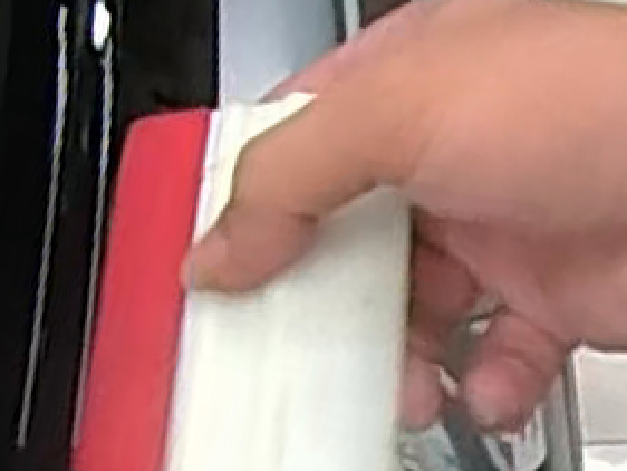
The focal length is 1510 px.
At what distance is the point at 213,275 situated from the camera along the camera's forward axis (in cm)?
32.2

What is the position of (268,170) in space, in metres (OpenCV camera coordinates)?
(-0.009, -0.013, 0.302)

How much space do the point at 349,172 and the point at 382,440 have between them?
0.175 feet

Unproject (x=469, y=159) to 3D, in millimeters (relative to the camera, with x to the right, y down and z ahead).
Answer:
(29, -14, 283)

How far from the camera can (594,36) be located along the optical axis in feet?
0.928

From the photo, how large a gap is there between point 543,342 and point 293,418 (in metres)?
0.067

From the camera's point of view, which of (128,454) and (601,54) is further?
(128,454)

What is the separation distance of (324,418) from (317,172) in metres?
0.050

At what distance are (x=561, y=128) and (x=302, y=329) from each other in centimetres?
7.3

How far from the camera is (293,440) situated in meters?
0.305

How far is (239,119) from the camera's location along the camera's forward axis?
1.144ft

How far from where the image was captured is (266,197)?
304 mm

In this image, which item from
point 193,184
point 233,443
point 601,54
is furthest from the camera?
point 193,184

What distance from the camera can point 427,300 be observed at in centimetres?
34.0

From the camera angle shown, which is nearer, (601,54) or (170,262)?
(601,54)

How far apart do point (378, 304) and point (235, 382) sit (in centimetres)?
3.4

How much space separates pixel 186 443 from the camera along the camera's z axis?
315mm

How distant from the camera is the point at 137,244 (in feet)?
1.115

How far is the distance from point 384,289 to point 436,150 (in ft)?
0.138

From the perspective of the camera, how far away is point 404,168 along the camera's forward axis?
11.50 inches

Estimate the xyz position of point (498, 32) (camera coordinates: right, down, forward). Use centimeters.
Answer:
(3.6, -3.9, 29.1)

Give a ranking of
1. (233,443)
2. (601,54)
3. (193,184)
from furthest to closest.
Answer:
1. (193,184)
2. (233,443)
3. (601,54)

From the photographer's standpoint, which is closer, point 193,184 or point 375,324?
point 375,324
